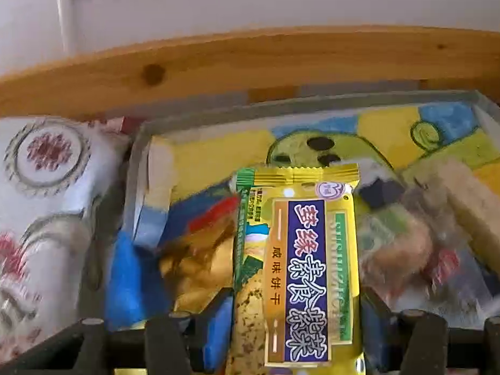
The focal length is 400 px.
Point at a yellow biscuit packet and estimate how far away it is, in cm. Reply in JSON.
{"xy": [294, 352], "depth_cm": 13.3}
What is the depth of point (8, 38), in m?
0.314
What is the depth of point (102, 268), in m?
0.235
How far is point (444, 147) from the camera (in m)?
0.367
